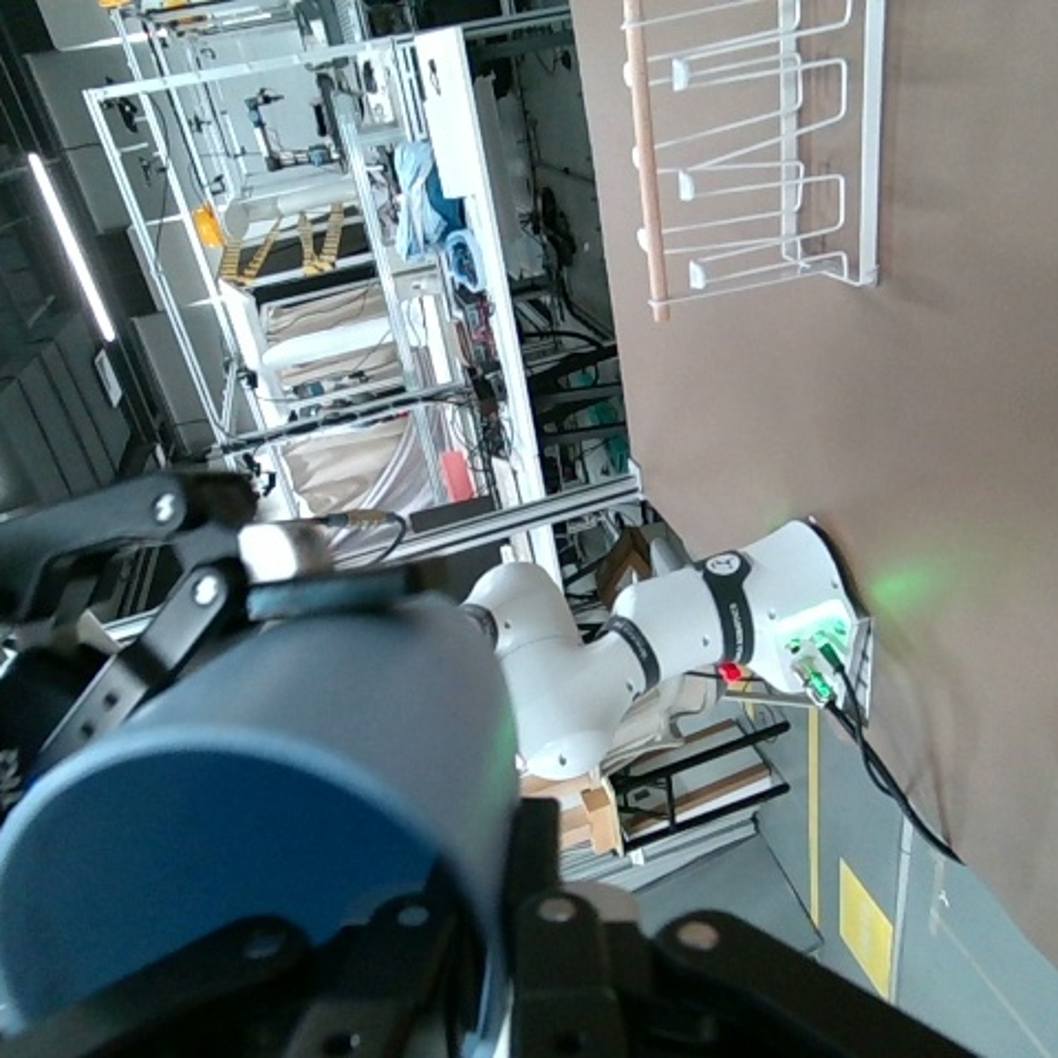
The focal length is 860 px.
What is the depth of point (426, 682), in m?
0.15
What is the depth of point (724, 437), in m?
1.19
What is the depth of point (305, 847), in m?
0.18
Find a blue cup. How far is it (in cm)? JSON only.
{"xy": [243, 816], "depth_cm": 17.2}
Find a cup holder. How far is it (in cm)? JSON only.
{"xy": [752, 153], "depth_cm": 84.9}
